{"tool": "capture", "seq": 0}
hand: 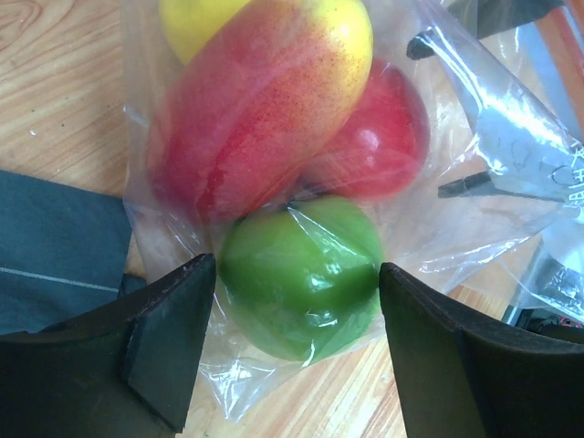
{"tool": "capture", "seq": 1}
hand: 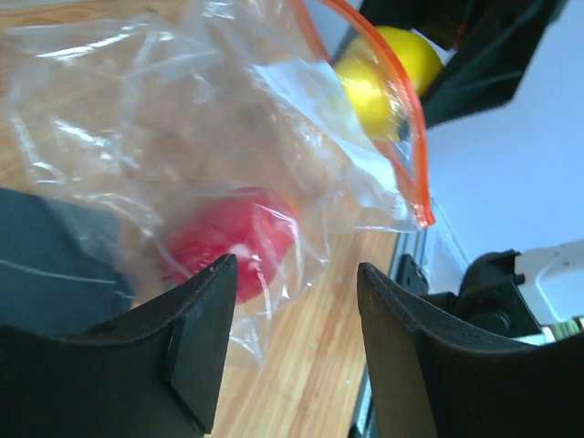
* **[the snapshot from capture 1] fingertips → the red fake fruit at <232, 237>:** 2.6in.
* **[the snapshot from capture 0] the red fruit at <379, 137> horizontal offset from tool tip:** 1.2in to the right.
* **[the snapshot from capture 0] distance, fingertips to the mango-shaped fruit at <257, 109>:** 2.6in.
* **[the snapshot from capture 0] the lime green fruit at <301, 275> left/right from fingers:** 0.1in to the right.
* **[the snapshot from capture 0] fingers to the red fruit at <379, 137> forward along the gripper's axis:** 1.3in.
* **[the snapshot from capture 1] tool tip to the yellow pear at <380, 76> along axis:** 4.7in.
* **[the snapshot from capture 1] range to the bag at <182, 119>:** 10.8in.
